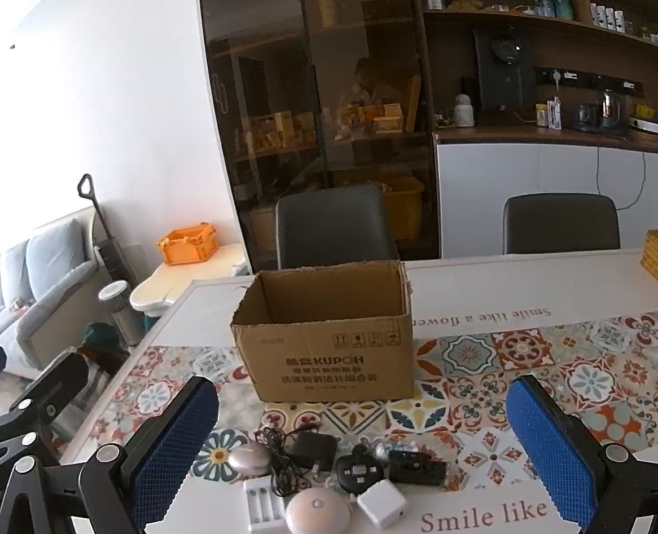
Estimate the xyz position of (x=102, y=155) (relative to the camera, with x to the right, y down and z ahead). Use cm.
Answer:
(-145.6, -71.2, 180.0)

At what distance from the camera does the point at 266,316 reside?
56.4 cm

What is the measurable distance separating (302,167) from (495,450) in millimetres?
1244

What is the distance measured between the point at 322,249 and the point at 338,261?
6.8 centimetres

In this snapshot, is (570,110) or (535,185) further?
(570,110)

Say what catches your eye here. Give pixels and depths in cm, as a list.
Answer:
- round pink light (319,513): 29.7 cm
- open cardboard box (329,343): 42.0 cm
- white battery charger (262,507): 33.5 cm
- white cube charger (382,504): 29.8 cm
- silver oval case (250,456): 38.2 cm

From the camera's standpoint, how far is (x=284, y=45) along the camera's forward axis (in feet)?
3.69

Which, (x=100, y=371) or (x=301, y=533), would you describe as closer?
(x=301, y=533)

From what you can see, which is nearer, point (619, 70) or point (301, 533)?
point (301, 533)

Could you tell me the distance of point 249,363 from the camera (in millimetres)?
458

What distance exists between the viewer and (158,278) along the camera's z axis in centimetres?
166.3

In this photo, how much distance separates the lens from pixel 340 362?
43.3 cm

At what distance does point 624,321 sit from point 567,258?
0.27 m

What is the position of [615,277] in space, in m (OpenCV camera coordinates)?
(0.658, 0.017, 0.604)

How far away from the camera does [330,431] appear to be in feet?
1.43

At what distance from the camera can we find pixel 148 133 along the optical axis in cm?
170.7

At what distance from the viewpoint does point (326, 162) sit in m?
1.34

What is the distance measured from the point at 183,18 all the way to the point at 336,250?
1.55m
